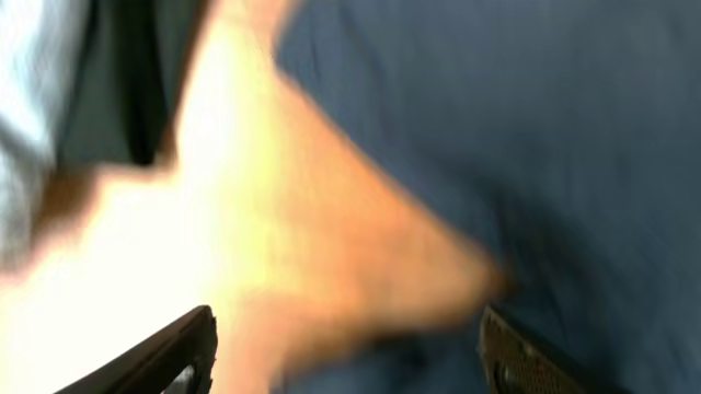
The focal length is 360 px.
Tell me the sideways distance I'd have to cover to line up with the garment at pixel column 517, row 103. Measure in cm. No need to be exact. right 10 cm
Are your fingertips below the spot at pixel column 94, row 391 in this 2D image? no
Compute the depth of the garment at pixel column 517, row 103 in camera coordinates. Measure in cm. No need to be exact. about 21 cm
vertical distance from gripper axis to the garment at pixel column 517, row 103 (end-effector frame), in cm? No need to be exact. up 3 cm
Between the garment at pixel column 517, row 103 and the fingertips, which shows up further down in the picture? the fingertips
